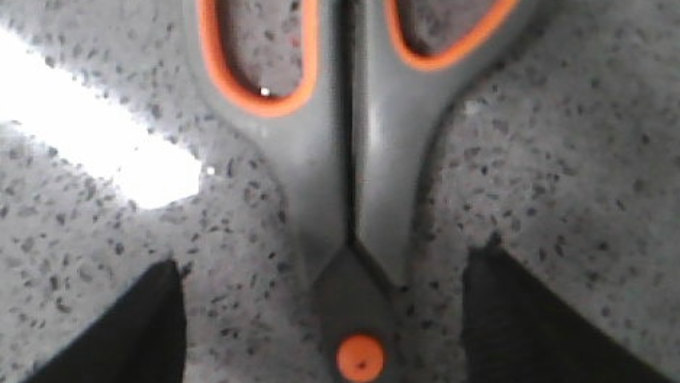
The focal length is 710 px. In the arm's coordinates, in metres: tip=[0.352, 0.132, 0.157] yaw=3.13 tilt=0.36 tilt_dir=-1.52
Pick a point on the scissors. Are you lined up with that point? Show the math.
Scissors: at (342, 144)
Going straight down, the gripper lands at: (336, 264)
Gap right in the image ≈ 0.003 m
Gap up in the image ≈ 0.026 m
Image right, in the arm's axes = (cos(yaw), sin(yaw)) = (cos(3.13), sin(3.13)) = (-1.000, 0.012)
Image up, in the arm's axes = (-sin(yaw), cos(yaw)) = (-0.012, -1.000)
Move = gap right × image right + gap up × image up = 0.003 × (-1.000, 0.012) + 0.026 × (-0.012, -1.000) = (-0.003, -0.026) m
Target = tip + move = (0.352, 0.132) + (-0.003, -0.026) = (0.349, 0.106) m
Length of the move = √((-0.003)² + (-0.026)²) = 0.026 m
Lined up (within 0.02 m)? 0.026 ≥ 0.02, so no
